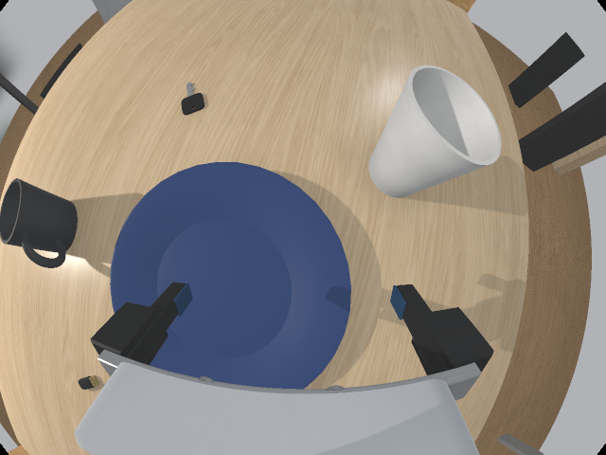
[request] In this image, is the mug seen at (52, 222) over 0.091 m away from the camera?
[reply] Yes.
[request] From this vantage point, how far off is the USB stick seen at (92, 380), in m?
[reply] 0.143 m.
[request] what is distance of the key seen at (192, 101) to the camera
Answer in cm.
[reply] 21.4 cm.
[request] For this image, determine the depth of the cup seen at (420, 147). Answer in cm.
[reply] 12.4 cm.
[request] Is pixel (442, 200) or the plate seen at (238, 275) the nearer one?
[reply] The plate seen at (238, 275).
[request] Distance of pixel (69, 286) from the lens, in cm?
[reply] 16.6 cm.
